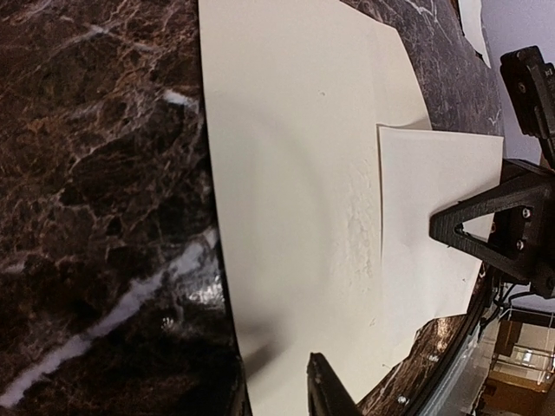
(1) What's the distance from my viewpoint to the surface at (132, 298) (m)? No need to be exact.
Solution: Roughly 0.07 metres.
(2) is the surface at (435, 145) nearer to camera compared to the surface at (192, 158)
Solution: Nope.
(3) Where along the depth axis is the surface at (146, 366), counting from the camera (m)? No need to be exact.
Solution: Roughly 0.07 metres.
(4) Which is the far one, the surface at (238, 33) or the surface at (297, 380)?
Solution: The surface at (297, 380).
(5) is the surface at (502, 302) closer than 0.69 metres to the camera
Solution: Yep.
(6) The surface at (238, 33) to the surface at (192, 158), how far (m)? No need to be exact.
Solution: Roughly 0.05 metres.
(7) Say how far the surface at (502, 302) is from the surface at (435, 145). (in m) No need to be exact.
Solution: Roughly 0.47 metres.
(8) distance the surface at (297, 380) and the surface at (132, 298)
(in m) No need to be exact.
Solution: Roughly 0.08 metres.
